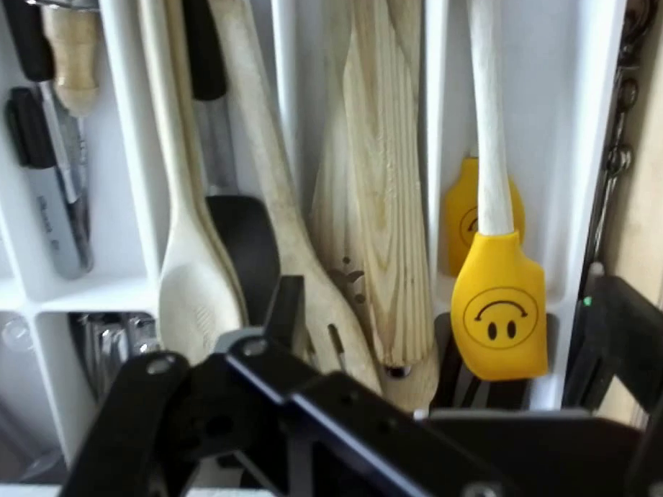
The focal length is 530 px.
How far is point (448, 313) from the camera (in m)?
0.390
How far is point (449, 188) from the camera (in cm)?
36.2
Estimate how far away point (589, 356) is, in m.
0.359
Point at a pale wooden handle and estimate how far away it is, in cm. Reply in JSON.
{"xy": [70, 26], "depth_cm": 32.0}
